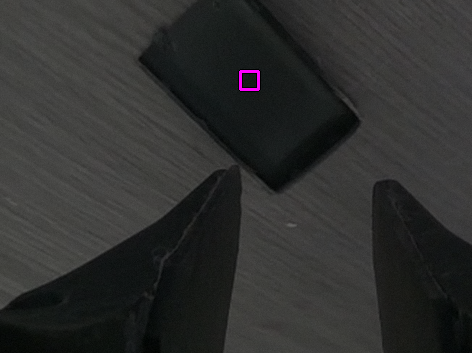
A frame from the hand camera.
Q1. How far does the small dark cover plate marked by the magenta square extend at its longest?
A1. Roughly 7 cm

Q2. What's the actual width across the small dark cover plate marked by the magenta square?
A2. Roughly 4 cm

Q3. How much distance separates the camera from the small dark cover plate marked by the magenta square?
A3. Roughly 20 cm

